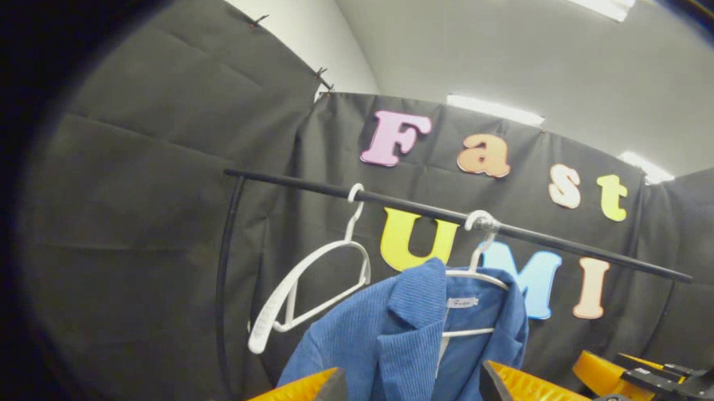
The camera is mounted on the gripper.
For the spot at pixel (524, 71) and the spot at pixel (501, 197), whose distance to the camera is larger?
=> the spot at pixel (524, 71)
Estimate depth: the spot at pixel (483, 348).
=> 0.297 m
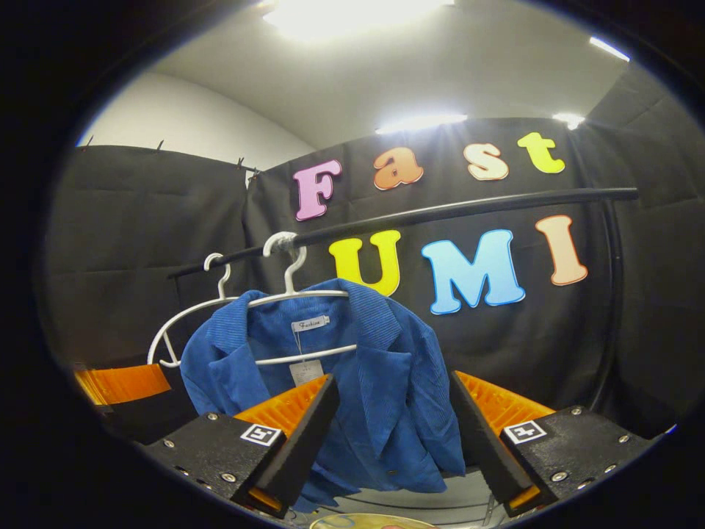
For the spot at pixel (514, 114) and the black rail @ (452, 209), whose distance to the camera is larger?
=> the spot at pixel (514, 114)
Estimate depth: the spot at pixel (396, 220).
=> 0.254 m
